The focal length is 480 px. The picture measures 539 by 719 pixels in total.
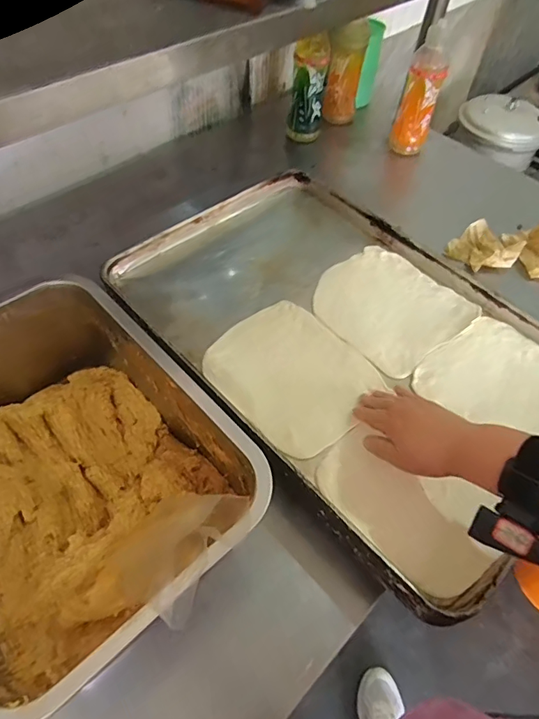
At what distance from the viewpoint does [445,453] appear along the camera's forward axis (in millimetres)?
434

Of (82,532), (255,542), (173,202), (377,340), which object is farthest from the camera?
(173,202)

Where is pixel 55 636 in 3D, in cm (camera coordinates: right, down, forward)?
(-17.8, 23.1, 39.8)

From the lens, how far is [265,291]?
0.676 m

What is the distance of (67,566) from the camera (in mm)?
425

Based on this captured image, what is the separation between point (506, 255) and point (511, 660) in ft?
3.257

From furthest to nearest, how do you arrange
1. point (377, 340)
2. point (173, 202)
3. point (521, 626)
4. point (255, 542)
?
point (521, 626) > point (173, 202) > point (377, 340) > point (255, 542)

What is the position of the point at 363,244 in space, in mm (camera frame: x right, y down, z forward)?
(153, -188, 779)

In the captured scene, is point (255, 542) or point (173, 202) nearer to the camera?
point (255, 542)

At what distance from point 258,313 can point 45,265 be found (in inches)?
14.34

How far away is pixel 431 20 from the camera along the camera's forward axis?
2.839ft

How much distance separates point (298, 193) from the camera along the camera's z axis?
807 mm

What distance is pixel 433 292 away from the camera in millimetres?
708

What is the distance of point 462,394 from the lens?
59.6 cm

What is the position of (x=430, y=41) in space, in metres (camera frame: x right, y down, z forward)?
(0.289, -0.574, 0.860)

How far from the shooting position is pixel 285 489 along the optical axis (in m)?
0.536

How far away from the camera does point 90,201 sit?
82.2 centimetres

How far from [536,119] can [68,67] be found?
1.502 metres

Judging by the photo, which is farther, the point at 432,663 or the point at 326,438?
the point at 432,663

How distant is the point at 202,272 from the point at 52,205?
1.080 ft

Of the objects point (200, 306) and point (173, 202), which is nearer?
point (200, 306)

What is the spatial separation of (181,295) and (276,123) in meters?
0.668

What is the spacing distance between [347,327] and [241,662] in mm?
411
